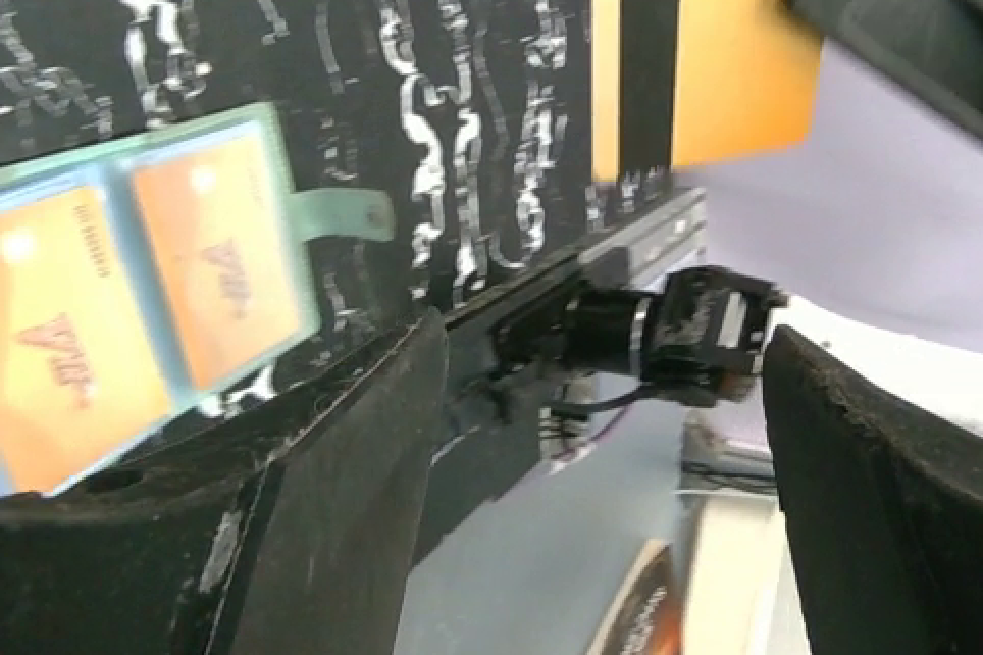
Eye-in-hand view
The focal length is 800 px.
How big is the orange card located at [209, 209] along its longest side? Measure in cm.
8.7 centimetres
